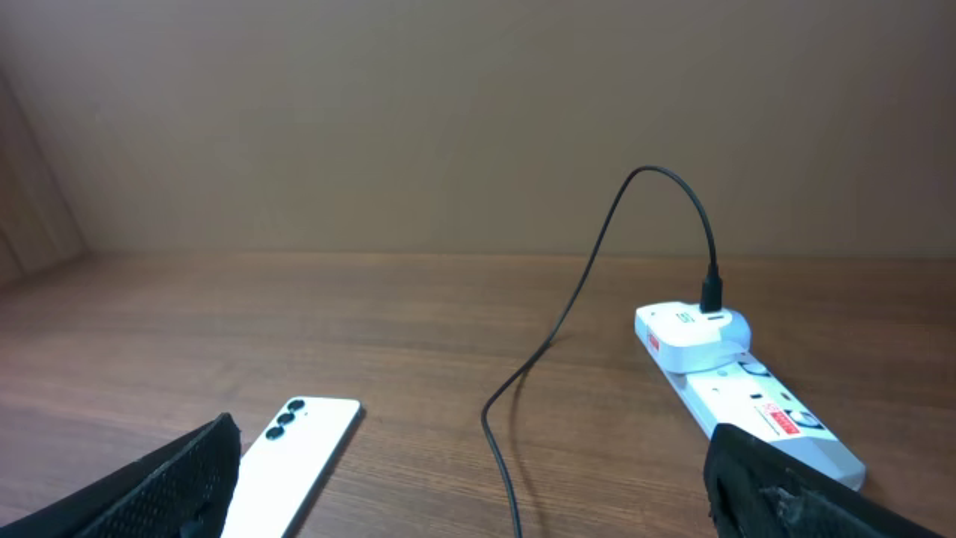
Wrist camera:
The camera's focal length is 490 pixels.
[INFO] planar end effector move to the phone: 135 millimeters to the left and 201 millimeters down.
[INFO] the white adapter seen at column 728, row 389 separation from fingertips: 299 millimeters.
[INFO] the phone forward distance from tips along the tool axis: 197 millimeters.
